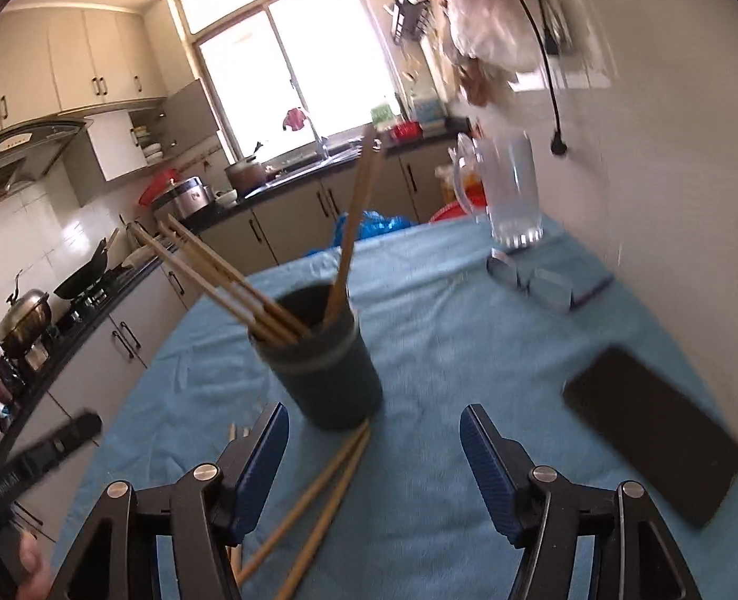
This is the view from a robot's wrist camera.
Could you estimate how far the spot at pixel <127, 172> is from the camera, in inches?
Estimated at 51.6in.
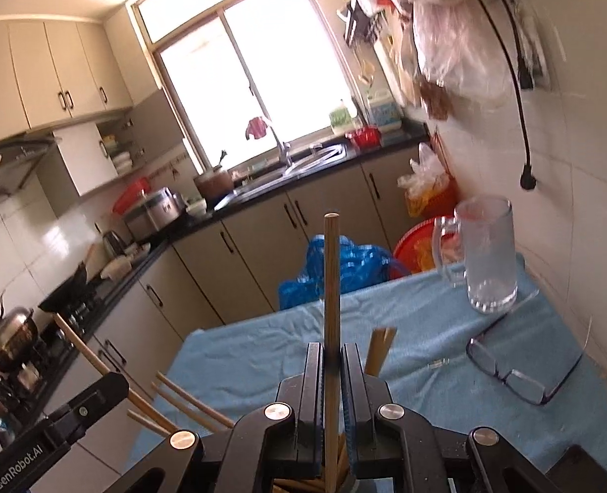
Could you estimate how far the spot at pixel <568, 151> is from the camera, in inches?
Estimated at 12.9in.
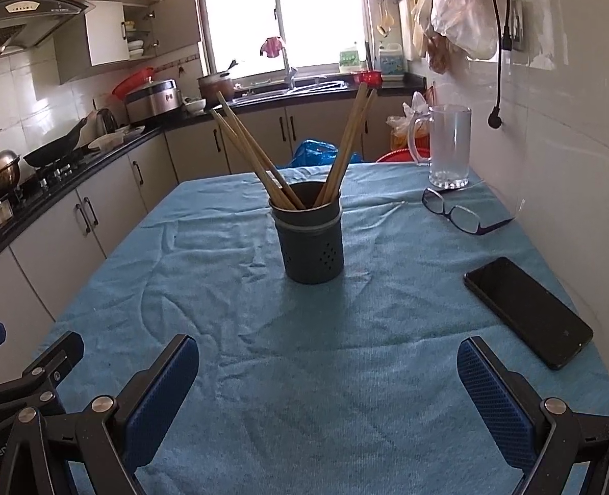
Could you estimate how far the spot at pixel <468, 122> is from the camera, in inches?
Estimated at 18.6in.
